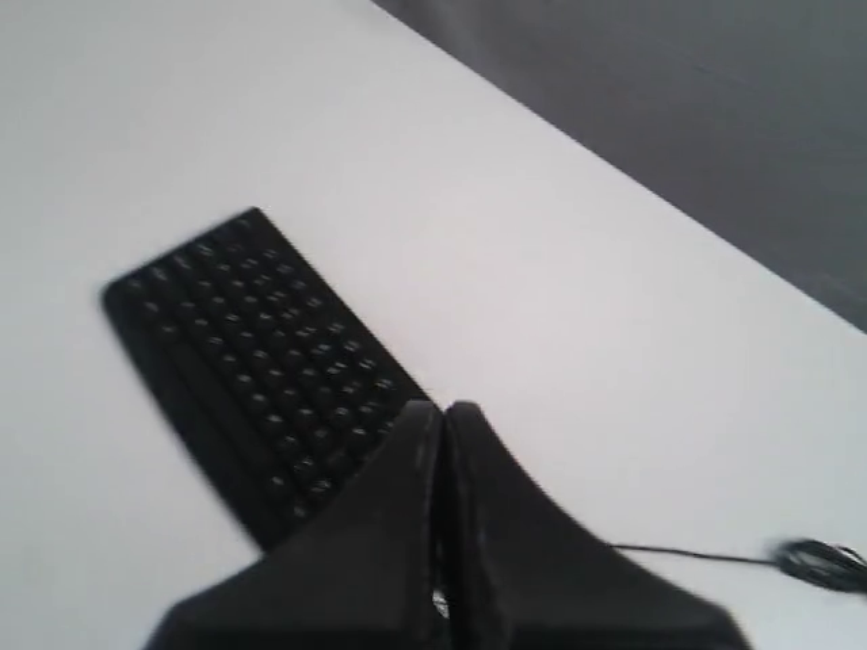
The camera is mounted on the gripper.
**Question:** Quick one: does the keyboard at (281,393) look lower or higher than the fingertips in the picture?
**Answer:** higher

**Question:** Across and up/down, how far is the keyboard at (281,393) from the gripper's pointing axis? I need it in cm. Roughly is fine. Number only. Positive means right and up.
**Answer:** -10, -15

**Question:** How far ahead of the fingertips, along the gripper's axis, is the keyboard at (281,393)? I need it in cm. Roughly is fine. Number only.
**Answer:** 31

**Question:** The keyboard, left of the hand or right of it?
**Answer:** left

